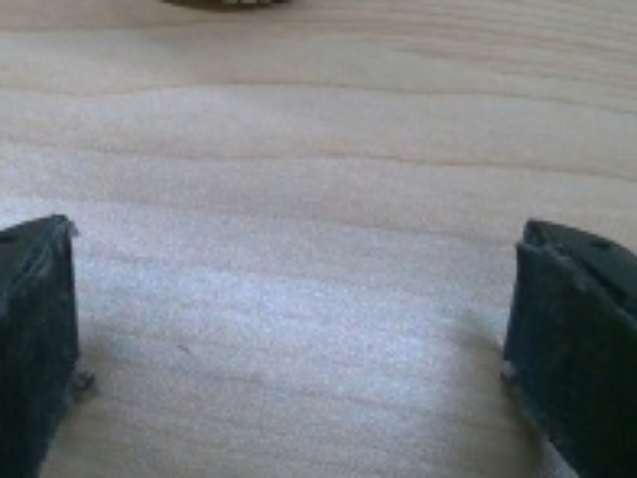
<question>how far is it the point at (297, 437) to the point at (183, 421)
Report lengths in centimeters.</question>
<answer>1.6 centimeters</answer>
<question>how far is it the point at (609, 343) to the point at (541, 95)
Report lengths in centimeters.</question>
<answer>7.2 centimeters</answer>
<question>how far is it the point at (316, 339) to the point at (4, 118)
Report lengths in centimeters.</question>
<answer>6.9 centimeters</answer>
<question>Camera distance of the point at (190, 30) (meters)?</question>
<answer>0.136 meters</answer>
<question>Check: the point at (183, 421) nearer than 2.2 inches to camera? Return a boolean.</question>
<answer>false</answer>
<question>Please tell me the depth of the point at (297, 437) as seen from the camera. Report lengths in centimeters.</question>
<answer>10.1 centimeters</answer>
